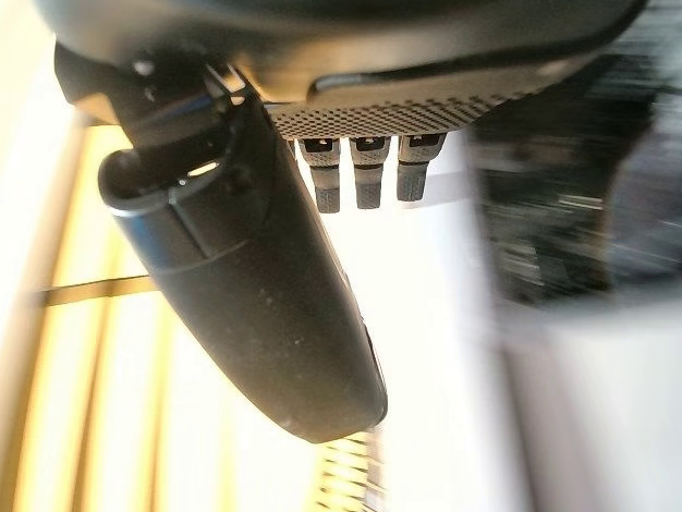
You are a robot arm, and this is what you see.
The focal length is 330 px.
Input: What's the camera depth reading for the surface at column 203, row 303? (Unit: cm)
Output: Around 6.3 cm
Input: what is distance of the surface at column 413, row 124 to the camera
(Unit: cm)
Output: Around 8.4 cm
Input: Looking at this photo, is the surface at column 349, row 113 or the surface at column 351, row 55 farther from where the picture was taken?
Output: The surface at column 349, row 113
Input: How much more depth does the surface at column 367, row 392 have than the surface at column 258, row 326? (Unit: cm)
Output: Around 2.4 cm
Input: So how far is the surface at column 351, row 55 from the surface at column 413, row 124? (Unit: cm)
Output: Around 3.8 cm
